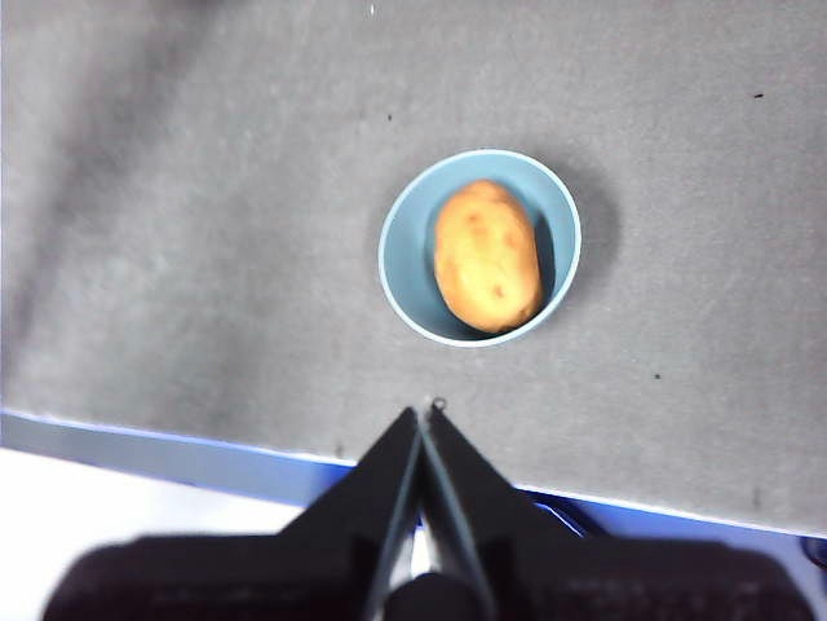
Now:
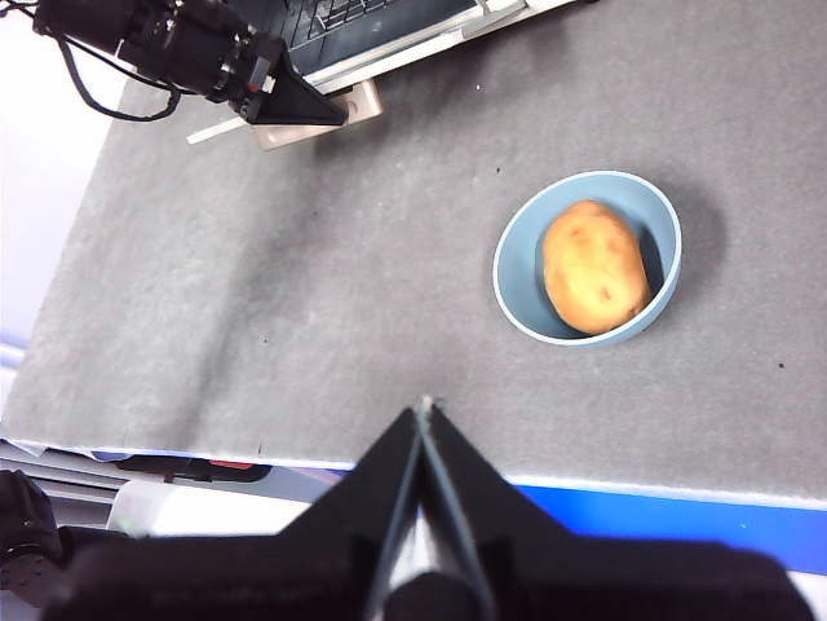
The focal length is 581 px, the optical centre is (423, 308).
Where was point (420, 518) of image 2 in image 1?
moved
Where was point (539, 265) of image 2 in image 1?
[429, 245]
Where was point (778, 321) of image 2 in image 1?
[659, 330]
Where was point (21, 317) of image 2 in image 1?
out of view
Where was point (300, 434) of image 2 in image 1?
[144, 401]
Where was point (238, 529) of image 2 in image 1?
[69, 502]
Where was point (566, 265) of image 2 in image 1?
[460, 255]
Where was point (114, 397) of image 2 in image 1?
out of view
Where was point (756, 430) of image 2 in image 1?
[626, 438]
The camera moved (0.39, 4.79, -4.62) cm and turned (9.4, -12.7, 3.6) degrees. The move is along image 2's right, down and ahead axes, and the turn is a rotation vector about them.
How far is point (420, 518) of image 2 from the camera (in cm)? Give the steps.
Same point in image 1: it moved, so can't triangulate
Depth ~ 11.8 cm
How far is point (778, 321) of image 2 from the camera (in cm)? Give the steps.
Same point in image 1: (659, 330)
Lens distortion: small
Without the rotation = (659, 330) rotated by (-9.4, 12.7, -3.6) degrees = (838, 415)
Shift in y = 415 - 321 = 94 px
Pixels from centre = 415 - 308 = 107 px
Depth = (focal length * move down - pixels from centre * move ahead) / shift = (581 * 4.79 - 107 * (-4.62)) / 94 = (2782.99 - (-494.34)) / 94 = 3277.33 / 94 = 34.9 cm
